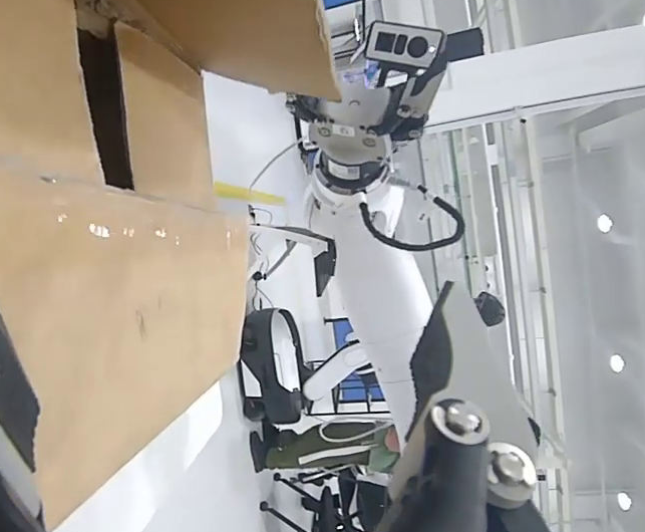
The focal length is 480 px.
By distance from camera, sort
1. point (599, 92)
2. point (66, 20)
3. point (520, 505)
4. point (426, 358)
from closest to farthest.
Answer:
1. point (520, 505)
2. point (426, 358)
3. point (66, 20)
4. point (599, 92)

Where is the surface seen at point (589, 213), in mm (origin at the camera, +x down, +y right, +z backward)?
(-648, 3223, -6664)

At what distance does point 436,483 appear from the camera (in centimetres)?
8.0

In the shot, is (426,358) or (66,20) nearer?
(426,358)

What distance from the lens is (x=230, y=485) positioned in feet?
8.750

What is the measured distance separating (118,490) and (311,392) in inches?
111.07

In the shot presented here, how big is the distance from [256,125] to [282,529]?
3.333 metres

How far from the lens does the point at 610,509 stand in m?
6.732

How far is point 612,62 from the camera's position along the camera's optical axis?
511.8 cm

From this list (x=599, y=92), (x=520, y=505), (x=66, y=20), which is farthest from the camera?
(x=599, y=92)

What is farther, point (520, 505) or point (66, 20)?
point (66, 20)

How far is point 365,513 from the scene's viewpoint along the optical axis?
3.602 meters

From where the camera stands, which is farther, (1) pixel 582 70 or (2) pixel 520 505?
(1) pixel 582 70

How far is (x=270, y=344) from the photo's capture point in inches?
113.29

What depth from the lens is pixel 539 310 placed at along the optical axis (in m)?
6.963

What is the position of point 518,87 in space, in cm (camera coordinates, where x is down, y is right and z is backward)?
(-187.4, 201.6, -555.0)

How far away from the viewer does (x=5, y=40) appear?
14.3 centimetres

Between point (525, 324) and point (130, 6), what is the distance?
7289mm

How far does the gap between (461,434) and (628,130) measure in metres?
6.978

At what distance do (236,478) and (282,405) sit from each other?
0.507 metres

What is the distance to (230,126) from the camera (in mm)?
3638

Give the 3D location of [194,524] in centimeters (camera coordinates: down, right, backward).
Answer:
(124.9, -59.8, -220.7)

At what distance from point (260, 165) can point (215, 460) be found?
268.9 centimetres
